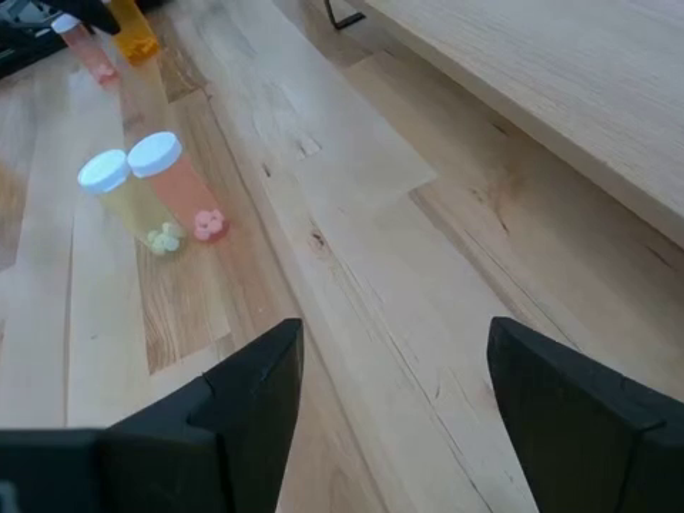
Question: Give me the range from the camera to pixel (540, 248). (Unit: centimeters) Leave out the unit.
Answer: 20.2

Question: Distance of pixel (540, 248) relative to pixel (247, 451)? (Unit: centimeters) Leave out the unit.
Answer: 17.1

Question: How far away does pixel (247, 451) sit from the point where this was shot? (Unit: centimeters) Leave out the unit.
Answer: 6.9

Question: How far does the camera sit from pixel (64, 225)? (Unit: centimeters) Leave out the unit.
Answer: 33.3

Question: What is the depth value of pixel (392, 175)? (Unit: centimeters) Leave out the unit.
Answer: 26.1

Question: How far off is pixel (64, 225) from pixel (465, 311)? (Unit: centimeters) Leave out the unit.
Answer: 28.9

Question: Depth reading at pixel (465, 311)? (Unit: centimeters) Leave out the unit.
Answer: 19.4

